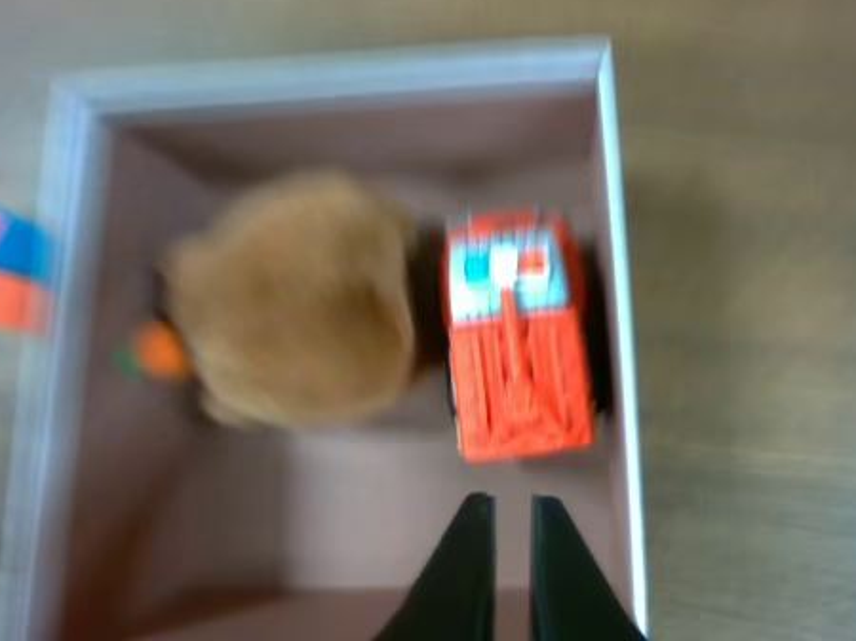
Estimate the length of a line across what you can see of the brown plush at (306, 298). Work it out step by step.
Real span ≈ 9.1 cm
Edge pixels: (166, 298), (408, 298)
Span in pixels = 408 - 166 = 242 px
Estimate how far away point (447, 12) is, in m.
0.316
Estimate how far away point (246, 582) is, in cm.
26.9
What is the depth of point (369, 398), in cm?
22.5
